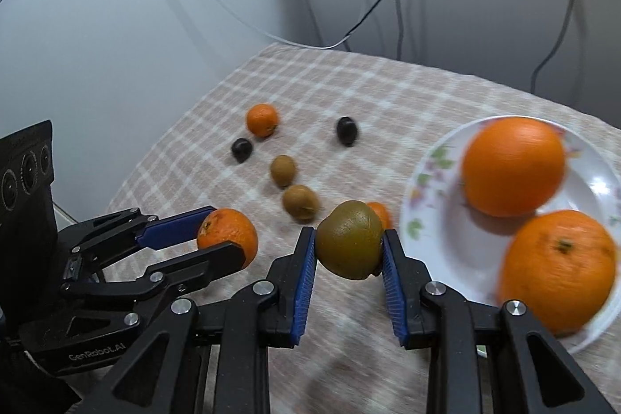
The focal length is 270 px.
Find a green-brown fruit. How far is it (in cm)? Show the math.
Position in the image: (300, 202)
Edges: (287, 188), (315, 216)
Size in the image = sqrt((315 - 287)**2 + (216 - 188)**2) = 40 px
Real size ~ 3.1 cm
Distance = focal length * real size / size in the image = 270 * 3.1 / 40 = 20.9 cm
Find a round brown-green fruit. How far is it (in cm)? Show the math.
Position in the image: (349, 236)
Edges: (346, 278), (351, 200)
Size in the image = sqrt((351 - 346)**2 + (278 - 200)**2) = 78 px
Real size ~ 3.3 cm
Distance = focal length * real size / size in the image = 270 * 3.3 / 78 = 11.4 cm
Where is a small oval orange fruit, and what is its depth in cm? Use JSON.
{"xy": [224, 224], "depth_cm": 13.6}
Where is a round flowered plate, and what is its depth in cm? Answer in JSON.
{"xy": [462, 244], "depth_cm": 16.5}
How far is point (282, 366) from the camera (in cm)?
14.3
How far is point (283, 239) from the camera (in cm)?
20.8
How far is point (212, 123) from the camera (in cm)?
34.6
